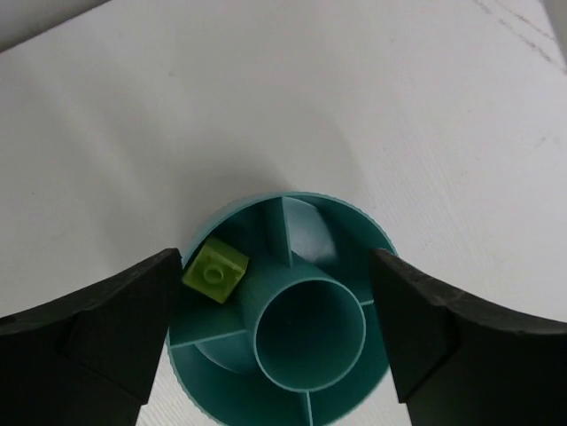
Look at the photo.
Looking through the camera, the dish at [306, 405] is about 0.213m away.
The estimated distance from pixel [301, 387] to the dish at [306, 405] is 0.040m.
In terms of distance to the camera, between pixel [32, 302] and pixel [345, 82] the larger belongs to pixel [345, 82].
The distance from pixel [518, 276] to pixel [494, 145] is 0.143m.
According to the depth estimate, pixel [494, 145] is 0.347m from the camera.
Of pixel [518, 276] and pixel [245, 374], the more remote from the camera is pixel [518, 276].
